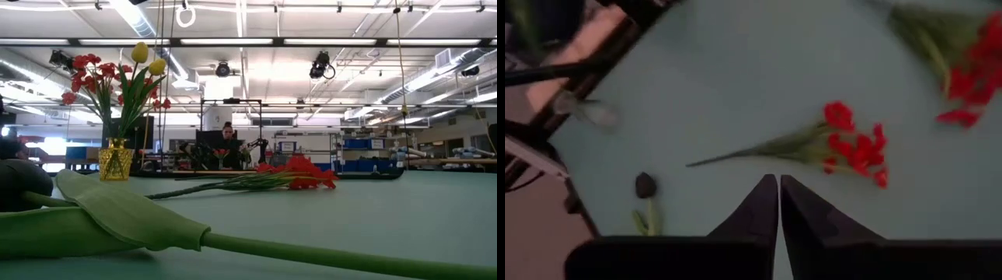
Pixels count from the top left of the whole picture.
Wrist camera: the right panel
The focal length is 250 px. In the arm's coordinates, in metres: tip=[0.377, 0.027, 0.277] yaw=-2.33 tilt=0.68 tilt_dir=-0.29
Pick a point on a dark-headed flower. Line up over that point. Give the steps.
Dark-headed flower: pixel (645, 185)
Where the gripper would land: (830, 197)
Gap right in the image: about -0.305 m
Gap up in the image: about 0.018 m
Image right, in the arm's axes = (cos(yaw), sin(yaw)) = (cos(-2.33), sin(-2.33)) = (-0.688, -0.725)
Image up, in the arm's axes = (-sin(yaw), cos(yaw)) = (0.725, -0.688)
Move = gap right * image right + gap up * image up = -0.305 * (-0.688, -0.725) + 0.018 * (0.725, -0.688) = (0.223, 0.209) m
Target = tip + move = (0.377, 0.027) + (0.223, 0.209) = (0.600, 0.236) m
Distance to move = sqrt(0.223^2 + 0.209^2) = 0.306 m
Lined up before the move (within 0.02 m)? 0.306 >= 0.02, so no
